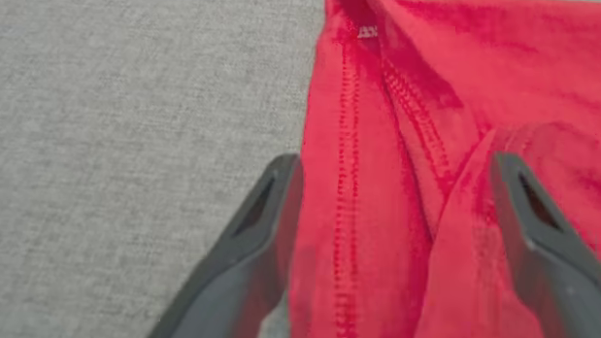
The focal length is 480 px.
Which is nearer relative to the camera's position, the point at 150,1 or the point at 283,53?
the point at 283,53

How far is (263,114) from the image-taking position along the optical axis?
0.165 m

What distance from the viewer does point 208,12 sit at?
7.99 inches

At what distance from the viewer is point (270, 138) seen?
0.158m

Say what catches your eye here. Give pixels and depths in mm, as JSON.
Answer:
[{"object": "stitched red hem", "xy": [346, 170], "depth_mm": 146}]

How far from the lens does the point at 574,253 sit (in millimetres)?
70

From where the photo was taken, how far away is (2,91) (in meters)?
0.186

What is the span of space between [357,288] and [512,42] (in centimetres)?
11.2

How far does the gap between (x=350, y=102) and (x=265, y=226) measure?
0.278ft

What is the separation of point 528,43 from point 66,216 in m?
0.163

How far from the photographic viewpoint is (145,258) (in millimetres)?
140

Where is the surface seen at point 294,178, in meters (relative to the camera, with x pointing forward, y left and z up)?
(0.099, 0.001, -0.002)

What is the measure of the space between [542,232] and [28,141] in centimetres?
15.7

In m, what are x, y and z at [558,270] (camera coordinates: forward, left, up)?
(0.068, -0.040, -0.016)

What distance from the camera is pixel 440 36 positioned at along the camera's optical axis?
6.81 inches

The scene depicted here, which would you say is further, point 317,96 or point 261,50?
point 261,50

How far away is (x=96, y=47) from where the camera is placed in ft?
0.644

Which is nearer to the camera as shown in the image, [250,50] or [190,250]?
[190,250]
